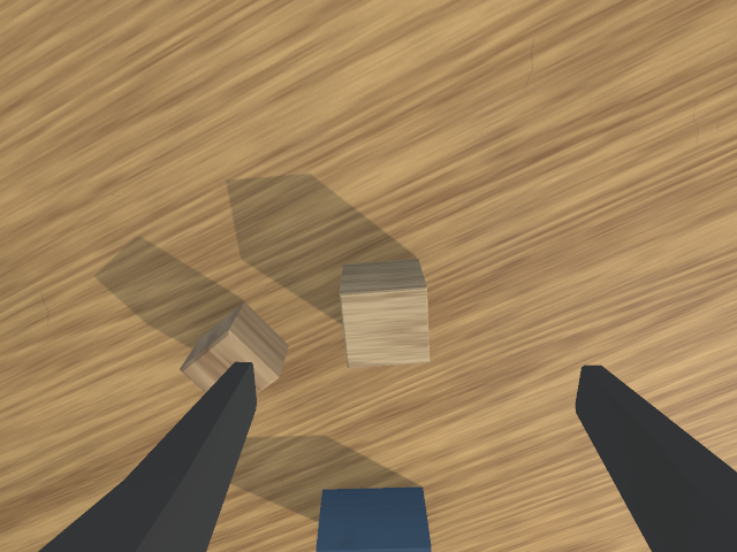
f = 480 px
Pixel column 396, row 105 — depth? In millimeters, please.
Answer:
I'd say 210 millimeters.
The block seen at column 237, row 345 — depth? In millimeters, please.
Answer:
I'd say 216 millimeters.
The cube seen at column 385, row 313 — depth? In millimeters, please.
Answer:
I'd say 206 millimeters.
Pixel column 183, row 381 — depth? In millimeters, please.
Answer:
I'd say 262 millimeters.
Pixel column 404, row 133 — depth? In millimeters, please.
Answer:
I'd say 214 millimeters.
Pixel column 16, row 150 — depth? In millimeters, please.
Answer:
I'd say 216 millimeters.
